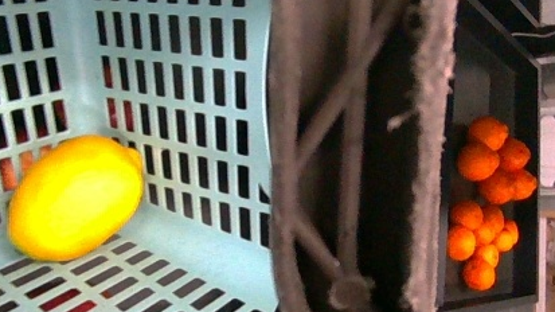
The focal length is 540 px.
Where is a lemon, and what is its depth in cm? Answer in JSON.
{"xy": [75, 198], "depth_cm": 16.7}
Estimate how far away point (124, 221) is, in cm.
18.1
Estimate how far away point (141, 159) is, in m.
0.187
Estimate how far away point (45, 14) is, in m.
0.173
